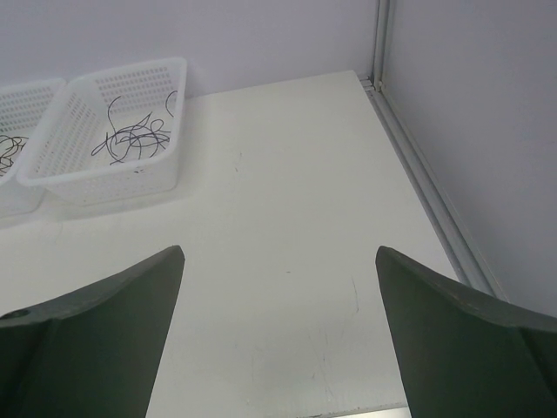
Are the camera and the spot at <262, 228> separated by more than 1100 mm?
Nope
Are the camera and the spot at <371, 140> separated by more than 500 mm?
Yep
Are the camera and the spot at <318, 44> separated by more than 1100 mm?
Nope
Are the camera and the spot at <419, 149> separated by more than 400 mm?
Yep
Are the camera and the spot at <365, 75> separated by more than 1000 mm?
Nope
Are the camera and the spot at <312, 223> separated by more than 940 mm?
Nope
